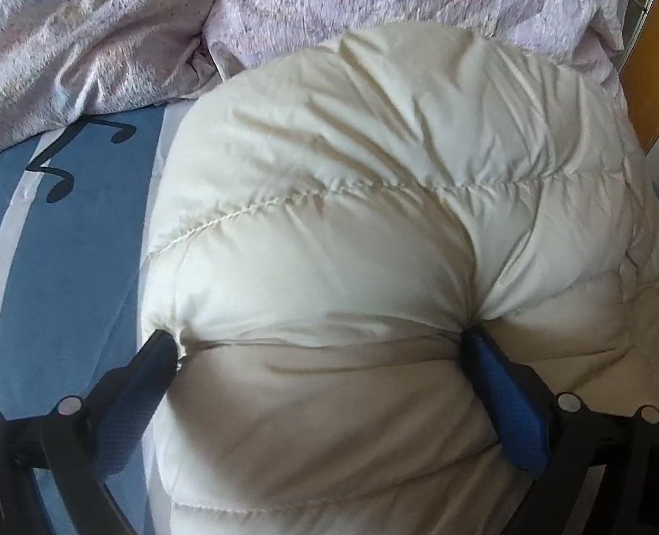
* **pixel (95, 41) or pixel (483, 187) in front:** pixel (483, 187)
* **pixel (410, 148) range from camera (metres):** 0.091
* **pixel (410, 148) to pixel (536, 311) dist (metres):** 0.075
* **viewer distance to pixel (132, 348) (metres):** 0.143
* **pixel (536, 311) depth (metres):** 0.109
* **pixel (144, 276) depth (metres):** 0.165
